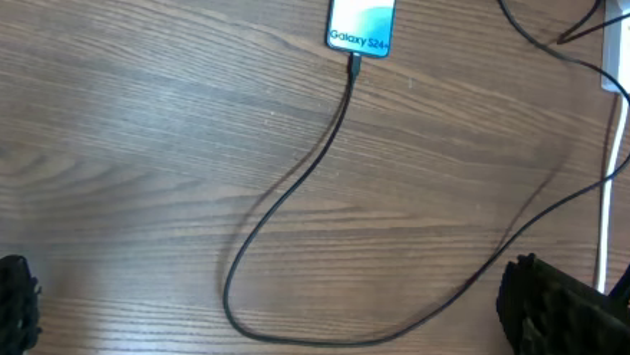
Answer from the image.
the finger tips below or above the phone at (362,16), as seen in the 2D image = below
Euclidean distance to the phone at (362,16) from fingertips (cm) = 44
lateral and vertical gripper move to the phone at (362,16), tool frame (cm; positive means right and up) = 11, -5
